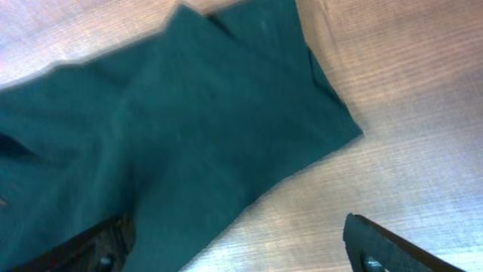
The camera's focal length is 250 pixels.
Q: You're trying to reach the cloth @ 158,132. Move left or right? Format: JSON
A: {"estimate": "left"}
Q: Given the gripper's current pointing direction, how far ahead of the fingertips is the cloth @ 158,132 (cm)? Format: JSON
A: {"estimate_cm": 10.0}
